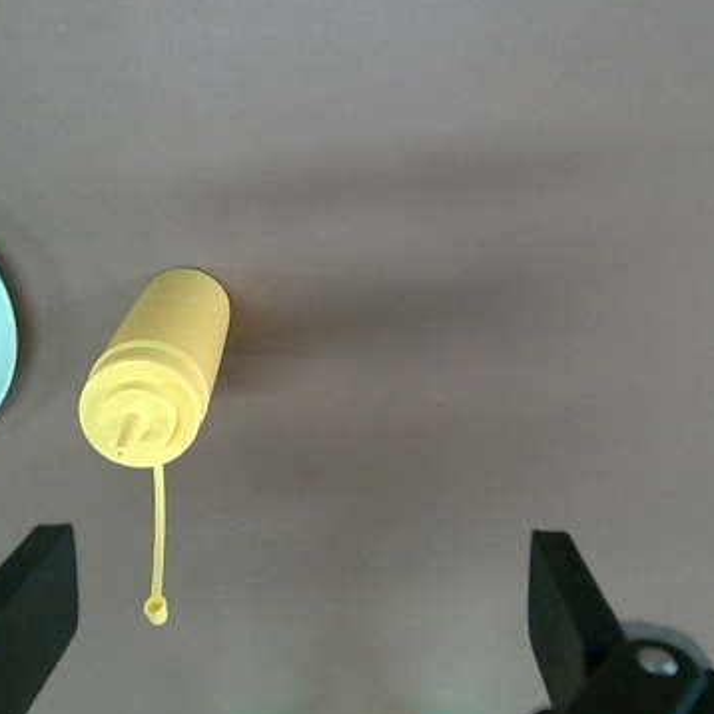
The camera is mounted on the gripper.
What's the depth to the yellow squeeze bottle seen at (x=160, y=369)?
387 millimetres
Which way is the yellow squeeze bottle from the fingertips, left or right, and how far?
88 millimetres left
